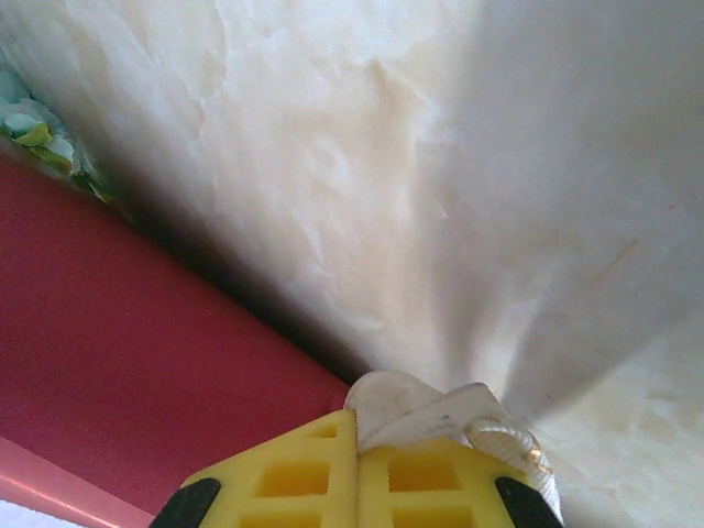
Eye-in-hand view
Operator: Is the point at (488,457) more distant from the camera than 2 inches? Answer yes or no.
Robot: yes
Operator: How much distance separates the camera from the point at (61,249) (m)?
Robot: 0.146 meters
